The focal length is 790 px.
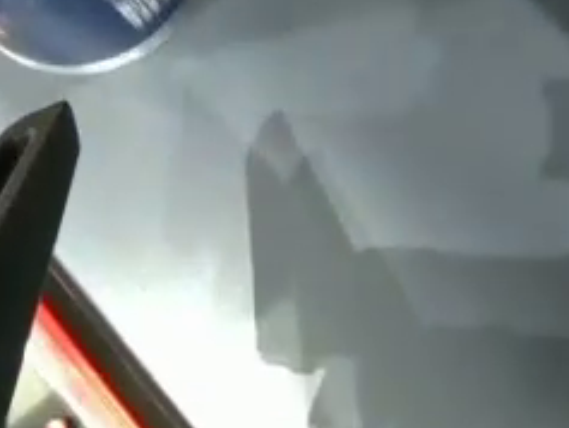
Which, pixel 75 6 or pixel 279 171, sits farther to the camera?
pixel 279 171

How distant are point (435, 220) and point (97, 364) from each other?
3.72 inches

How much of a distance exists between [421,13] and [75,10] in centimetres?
8.9

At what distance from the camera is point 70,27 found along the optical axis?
0.612ft

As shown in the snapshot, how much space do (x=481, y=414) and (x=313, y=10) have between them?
4.43 inches

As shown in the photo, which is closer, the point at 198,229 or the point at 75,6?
the point at 75,6

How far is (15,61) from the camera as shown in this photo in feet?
0.72

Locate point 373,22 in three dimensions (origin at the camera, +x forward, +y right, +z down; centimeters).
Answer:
(20.6, 2.4, -5.1)

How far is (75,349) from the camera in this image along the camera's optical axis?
21.0cm

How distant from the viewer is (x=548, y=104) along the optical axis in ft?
0.65

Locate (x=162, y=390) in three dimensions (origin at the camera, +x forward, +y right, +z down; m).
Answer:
(0.203, -0.031, 0.044)

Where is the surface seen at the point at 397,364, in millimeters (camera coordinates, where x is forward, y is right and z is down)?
(196, 28, 37)

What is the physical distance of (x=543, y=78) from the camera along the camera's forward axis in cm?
19.9

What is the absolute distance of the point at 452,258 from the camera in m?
0.20

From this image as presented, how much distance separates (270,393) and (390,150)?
0.224 feet

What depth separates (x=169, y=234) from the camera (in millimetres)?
209

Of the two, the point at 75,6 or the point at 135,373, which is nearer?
the point at 75,6

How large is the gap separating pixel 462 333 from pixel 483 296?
0.034ft

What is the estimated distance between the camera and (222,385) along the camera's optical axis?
0.661 ft

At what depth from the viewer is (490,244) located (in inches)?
7.73

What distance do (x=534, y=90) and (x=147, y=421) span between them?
0.13 m
